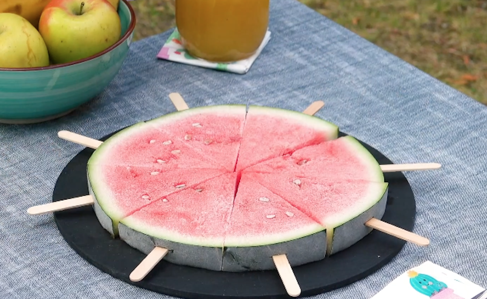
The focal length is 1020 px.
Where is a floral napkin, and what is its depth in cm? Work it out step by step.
Pixel: (186, 58)
Edge pixels: (160, 51), (254, 60)
Size in the image = √((254 - 160)² + (60 - 51)²) = 94 px
True size ≈ 9.8 cm
Distance = focal length · true size / size in the image = 1020 · 9.8 / 94 = 106.3 cm
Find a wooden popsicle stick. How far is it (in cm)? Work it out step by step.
Pixel: (61, 205)
Edge pixels: (27, 211), (92, 199)
Size in the image = √((92 - 27)² + (211 - 199)²) = 66 px
True size ≈ 5.2 cm
Distance = focal length · true size / size in the image = 1020 · 5.2 / 66 = 80.4 cm
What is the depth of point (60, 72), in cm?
88.1
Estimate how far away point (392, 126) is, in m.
0.944
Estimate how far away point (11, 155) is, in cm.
89.2
